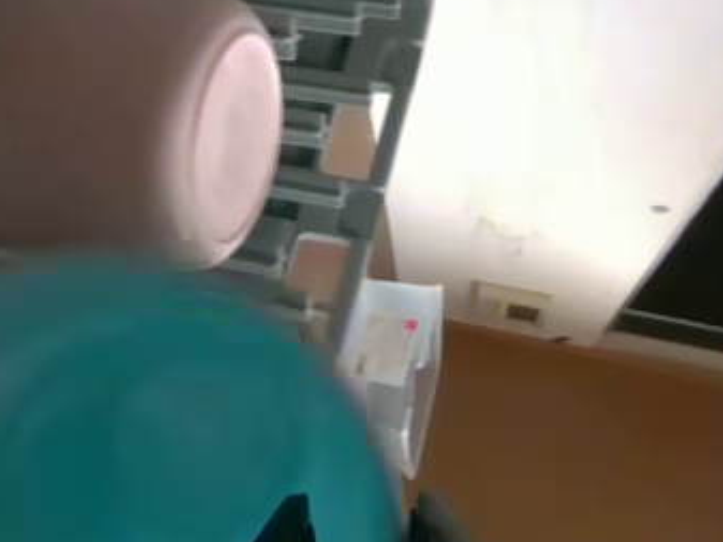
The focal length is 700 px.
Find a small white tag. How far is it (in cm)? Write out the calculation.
Position in the image: (382, 360)
Endpoints: (376, 383), (394, 316)
Apparent size = √((394 - 376)² + (383 - 316)²) = 69 px
True size ≈ 7.7 cm
Depth = focal length × true size / apparent size = 700 × 7.7 / 69 = 78.1 cm
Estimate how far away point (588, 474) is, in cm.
121.8
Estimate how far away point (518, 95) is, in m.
0.67
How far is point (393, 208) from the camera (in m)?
0.97
